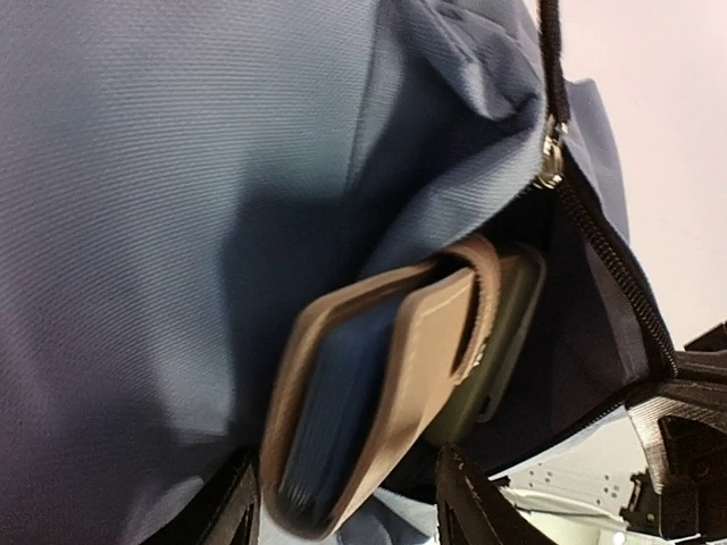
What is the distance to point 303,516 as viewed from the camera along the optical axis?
0.07m

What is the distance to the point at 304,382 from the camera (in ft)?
0.23

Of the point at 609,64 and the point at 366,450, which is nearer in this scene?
the point at 366,450

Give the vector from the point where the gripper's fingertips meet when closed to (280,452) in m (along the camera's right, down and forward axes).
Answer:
(-0.016, -0.013, -0.021)

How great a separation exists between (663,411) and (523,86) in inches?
4.40

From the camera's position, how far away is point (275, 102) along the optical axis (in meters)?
0.06

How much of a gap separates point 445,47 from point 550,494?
568 mm

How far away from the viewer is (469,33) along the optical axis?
2.81 inches

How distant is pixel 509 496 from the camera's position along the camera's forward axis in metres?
0.48

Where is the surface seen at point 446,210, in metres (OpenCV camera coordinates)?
(0.019, -0.011, 0.076)

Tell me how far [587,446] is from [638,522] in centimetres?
32.9

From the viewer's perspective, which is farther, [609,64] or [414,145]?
[609,64]

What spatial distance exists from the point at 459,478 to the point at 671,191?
60.1 cm

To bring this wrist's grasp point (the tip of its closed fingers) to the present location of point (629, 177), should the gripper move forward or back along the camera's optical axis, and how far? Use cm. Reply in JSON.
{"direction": "forward", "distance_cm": 38.2}

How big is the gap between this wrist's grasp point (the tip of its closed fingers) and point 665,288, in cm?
62.9

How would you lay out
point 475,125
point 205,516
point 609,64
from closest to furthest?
point 205,516 < point 475,125 < point 609,64

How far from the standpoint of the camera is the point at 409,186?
8.8 cm

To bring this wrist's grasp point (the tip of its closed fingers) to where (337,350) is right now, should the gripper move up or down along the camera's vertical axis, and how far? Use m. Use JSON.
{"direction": "up", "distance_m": 0.037}

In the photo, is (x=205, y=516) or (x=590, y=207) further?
(x=590, y=207)

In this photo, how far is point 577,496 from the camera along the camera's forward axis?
0.39m

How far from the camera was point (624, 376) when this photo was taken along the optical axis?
0.328 feet

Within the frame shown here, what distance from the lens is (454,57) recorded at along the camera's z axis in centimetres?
6.9

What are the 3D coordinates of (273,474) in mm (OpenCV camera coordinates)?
(-17, 45, 73)

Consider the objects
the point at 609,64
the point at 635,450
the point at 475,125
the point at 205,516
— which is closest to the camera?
the point at 205,516

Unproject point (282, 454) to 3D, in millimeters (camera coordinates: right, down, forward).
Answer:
(-15, 39, 73)

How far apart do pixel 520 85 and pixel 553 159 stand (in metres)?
0.02

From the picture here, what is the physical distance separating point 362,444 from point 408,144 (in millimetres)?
64
